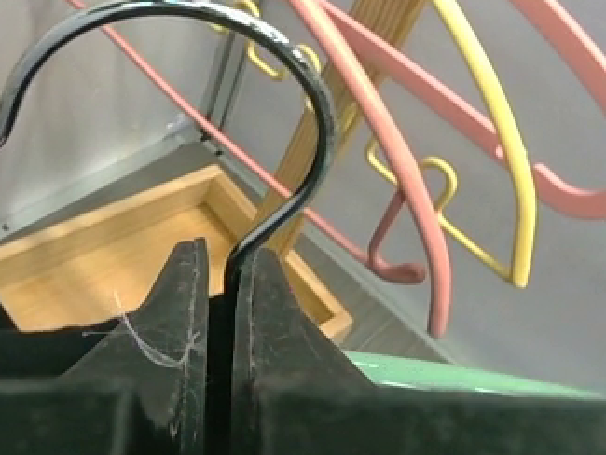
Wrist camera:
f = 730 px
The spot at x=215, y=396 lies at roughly 10 centimeters from the camera.
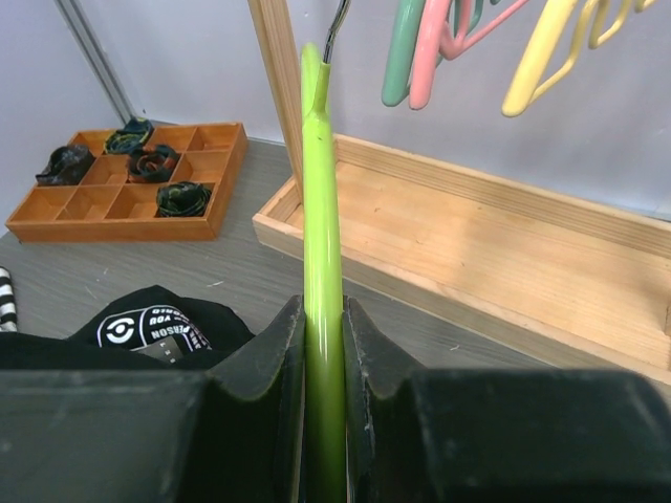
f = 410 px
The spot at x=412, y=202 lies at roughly 66 centimeters from the camera.
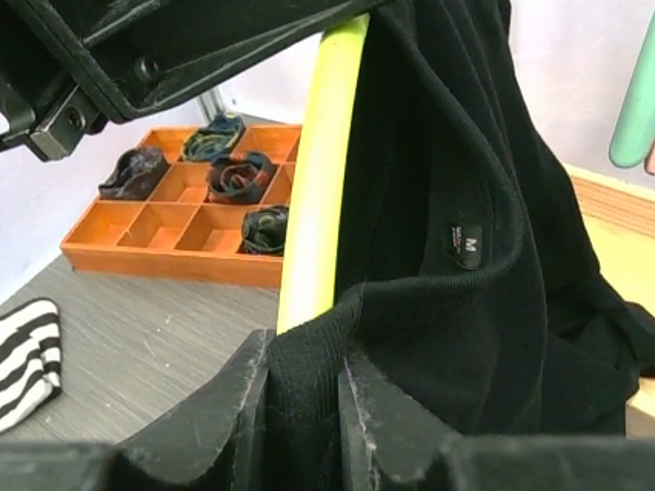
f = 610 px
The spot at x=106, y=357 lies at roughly 68 centimeters from the camera.
